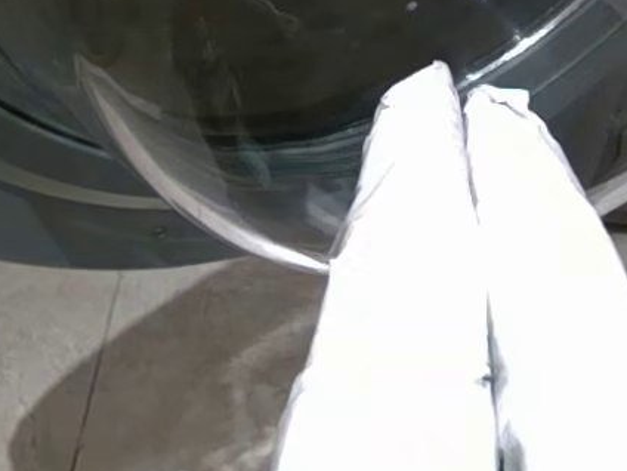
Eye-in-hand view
Which of the two, point <300, 320> or point <51, 101>, is further from the camera? Tell me briefly. -> Point <300, 320> is deeper.
Which of the two, point <3, 122> or point <215, 425>, is further from the camera? Tell me briefly. -> Point <215, 425> is deeper.
Which of the two, point <129, 323> or point <25, 107>, is further from the camera? Tell me briefly. -> Point <129, 323> is deeper.
What's the z-distance of point <25, 325> from the camera? Tell me briefly. -> Depth: 85.8 centimeters.
Measure the straight-line distance from point <300, 320> to point <3, 122>. Tell me briefly. -> Just about 51.6 centimeters.
